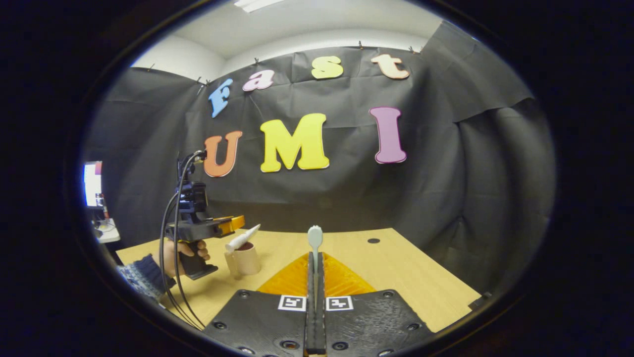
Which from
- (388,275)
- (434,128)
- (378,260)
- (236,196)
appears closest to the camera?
(388,275)

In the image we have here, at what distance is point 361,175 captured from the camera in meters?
0.67

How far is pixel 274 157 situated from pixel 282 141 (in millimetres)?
105

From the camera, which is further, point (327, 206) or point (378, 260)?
point (327, 206)

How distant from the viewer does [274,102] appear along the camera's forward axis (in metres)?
0.79

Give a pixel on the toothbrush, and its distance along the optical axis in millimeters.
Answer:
(315, 236), 141 millimeters

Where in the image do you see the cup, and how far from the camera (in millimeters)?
(247, 260), 323 millimeters

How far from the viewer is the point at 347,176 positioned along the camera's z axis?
0.68 m

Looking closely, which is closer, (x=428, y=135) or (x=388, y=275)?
(x=388, y=275)

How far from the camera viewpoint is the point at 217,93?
0.89m

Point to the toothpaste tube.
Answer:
(242, 237)

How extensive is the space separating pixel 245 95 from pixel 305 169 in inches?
28.94

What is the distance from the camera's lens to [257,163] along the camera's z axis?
0.77 m

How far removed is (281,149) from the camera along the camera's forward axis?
763 millimetres

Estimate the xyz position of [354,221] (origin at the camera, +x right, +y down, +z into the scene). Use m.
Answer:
(0.165, 0.203, 0.695)

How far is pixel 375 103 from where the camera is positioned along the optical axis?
653 mm

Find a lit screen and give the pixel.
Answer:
[92, 185]

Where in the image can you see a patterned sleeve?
(148, 270)

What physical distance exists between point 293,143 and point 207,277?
0.73 m

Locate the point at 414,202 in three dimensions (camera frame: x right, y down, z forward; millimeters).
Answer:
(437, 99, 624)

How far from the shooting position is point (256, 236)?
0.66 m

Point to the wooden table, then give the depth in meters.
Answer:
(396, 268), 0.343 meters

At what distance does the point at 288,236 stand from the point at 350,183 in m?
0.39
